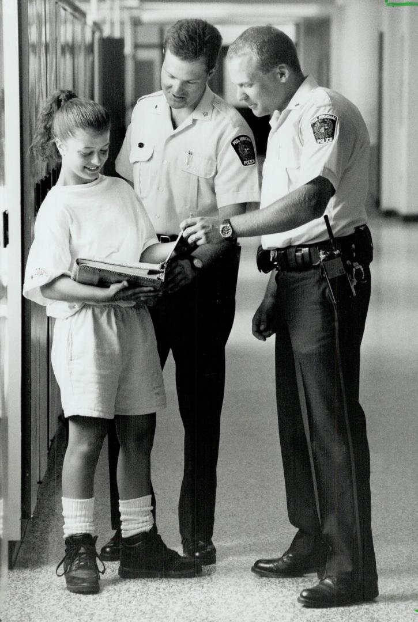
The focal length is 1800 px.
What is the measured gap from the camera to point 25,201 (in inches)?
203

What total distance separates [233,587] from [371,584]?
388 millimetres

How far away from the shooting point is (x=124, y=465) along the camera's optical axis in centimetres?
506

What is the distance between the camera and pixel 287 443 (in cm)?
514

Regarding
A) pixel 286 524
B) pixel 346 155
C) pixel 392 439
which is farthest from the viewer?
pixel 392 439

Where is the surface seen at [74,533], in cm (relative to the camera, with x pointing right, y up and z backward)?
(-37, -62, -499)

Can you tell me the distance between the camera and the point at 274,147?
4743 mm

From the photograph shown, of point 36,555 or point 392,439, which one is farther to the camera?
point 392,439

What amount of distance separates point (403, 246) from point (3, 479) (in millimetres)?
1609

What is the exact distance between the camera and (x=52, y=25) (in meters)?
5.66

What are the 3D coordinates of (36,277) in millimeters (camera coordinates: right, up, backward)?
(-451, 88, -4717)

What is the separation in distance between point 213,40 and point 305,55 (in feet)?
0.81

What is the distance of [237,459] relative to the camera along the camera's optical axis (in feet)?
19.5

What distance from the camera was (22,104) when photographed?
5.03m

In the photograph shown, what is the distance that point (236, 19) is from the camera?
4762 millimetres

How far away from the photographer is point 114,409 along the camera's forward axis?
494cm

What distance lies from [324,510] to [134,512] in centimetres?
54

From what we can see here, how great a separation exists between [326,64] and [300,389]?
0.90m

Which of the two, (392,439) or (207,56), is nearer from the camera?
(207,56)

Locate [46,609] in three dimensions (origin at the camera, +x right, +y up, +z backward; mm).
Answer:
(-438, -804, -4859)

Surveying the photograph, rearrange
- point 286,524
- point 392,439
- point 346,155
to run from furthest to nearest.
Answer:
point 392,439
point 286,524
point 346,155

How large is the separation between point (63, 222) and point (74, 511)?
2.73 feet
